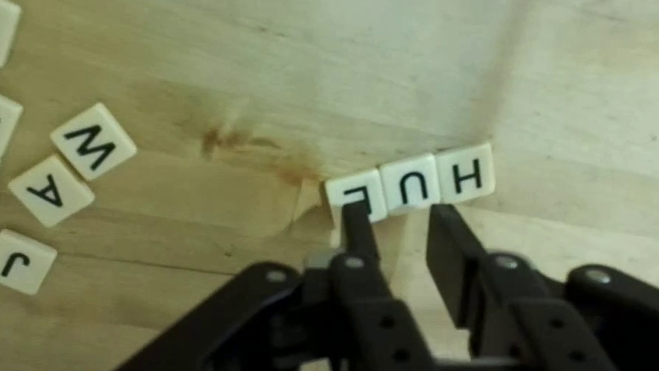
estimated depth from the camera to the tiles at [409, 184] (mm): 182
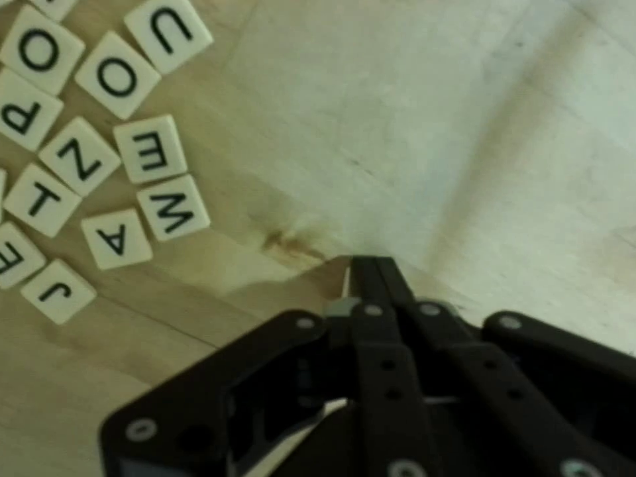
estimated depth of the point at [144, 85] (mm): 140
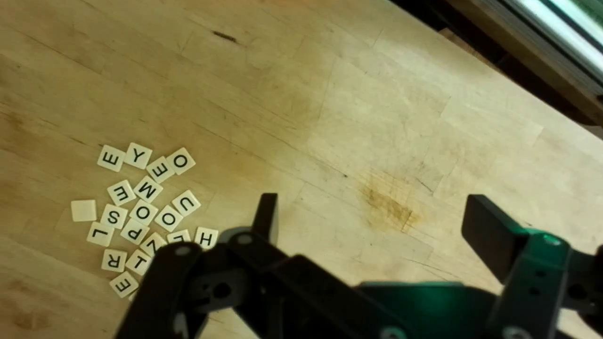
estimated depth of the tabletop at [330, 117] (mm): 322
